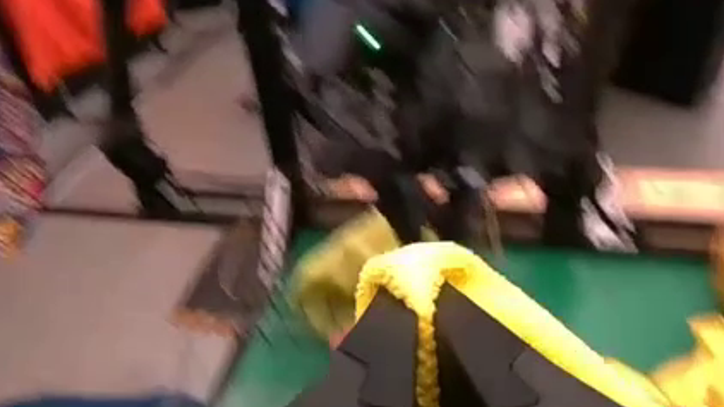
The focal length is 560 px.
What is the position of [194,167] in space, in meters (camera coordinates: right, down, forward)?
(-0.741, -0.158, 2.453)

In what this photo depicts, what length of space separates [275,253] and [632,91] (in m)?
2.52

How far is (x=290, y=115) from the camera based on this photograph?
2.297 feet

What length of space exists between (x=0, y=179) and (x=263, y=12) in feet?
7.07

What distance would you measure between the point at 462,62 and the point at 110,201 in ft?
7.39

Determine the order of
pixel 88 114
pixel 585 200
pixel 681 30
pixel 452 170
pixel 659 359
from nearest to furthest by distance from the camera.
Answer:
pixel 452 170 → pixel 659 359 → pixel 585 200 → pixel 681 30 → pixel 88 114

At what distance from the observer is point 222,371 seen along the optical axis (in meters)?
0.63

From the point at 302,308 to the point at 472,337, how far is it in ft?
1.96

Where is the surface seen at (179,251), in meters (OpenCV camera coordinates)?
(-0.679, 0.179, 2.050)

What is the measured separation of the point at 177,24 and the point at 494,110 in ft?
12.37

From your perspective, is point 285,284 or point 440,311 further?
point 285,284

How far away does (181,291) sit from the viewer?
1.88 m

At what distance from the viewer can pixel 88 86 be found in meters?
3.08

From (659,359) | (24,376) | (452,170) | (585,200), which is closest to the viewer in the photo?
(452,170)

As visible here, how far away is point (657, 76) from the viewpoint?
259.1cm

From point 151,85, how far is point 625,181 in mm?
2937

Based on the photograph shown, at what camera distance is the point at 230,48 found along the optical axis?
11.384 feet

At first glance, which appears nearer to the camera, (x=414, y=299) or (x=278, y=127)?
(x=414, y=299)

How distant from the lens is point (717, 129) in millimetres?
2366

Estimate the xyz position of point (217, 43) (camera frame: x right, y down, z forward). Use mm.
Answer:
(-932, -1023, 3578)

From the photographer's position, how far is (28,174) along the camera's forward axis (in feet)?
7.90

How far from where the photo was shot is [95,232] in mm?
2191
